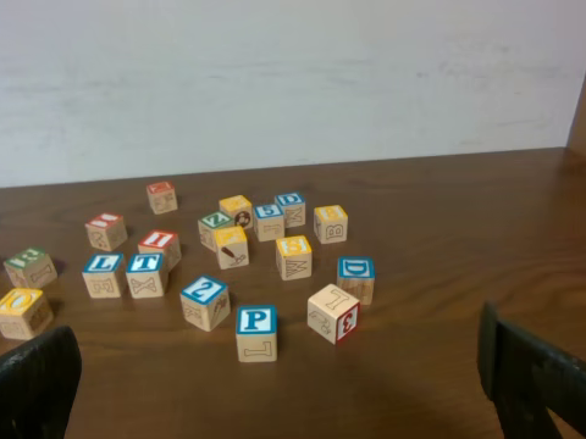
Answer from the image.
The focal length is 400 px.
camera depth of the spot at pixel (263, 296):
0.366 meters
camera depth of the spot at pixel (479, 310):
0.349 meters
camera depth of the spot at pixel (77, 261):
0.417 meters
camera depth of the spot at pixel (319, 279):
0.386 meters
